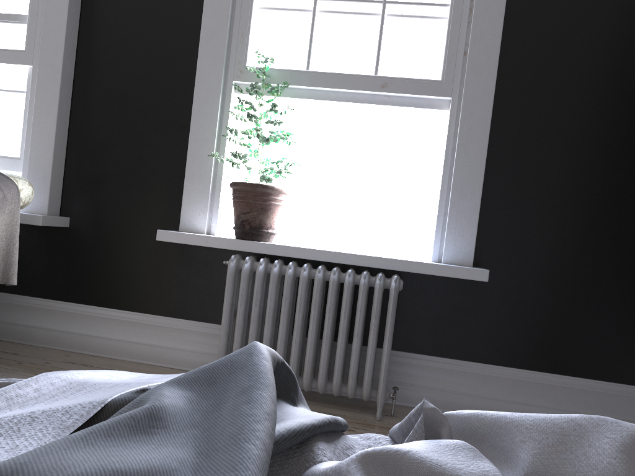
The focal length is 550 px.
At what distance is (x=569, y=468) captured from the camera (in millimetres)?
680

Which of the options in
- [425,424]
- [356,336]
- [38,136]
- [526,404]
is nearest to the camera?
[425,424]

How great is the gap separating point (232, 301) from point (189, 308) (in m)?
0.49

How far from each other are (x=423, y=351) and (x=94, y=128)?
265 centimetres

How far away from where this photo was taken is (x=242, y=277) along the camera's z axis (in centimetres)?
320

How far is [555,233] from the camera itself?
3305 mm

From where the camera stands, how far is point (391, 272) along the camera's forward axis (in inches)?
136

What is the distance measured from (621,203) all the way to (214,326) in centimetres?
263

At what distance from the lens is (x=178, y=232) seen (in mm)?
3363

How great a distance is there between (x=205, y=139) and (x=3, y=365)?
6.00 feet

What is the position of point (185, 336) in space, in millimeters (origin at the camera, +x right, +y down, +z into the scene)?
(-880, 584, 3655)

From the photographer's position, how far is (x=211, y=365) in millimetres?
833

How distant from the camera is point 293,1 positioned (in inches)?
136

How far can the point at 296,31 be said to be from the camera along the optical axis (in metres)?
3.45

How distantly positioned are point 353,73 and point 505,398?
220cm

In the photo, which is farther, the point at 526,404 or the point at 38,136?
the point at 38,136

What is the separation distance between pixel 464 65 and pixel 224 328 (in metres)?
2.12

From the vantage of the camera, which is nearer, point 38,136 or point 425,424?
point 425,424

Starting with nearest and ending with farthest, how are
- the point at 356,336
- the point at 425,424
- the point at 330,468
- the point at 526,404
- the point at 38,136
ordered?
the point at 330,468 → the point at 425,424 → the point at 356,336 → the point at 526,404 → the point at 38,136

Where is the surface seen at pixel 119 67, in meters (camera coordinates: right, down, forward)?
(-1.34, -1.23, 3.72)

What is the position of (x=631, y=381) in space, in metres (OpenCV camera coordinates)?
(1.86, 0.78, 3.25)

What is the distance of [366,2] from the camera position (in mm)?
3376

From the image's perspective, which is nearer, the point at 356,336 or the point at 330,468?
the point at 330,468
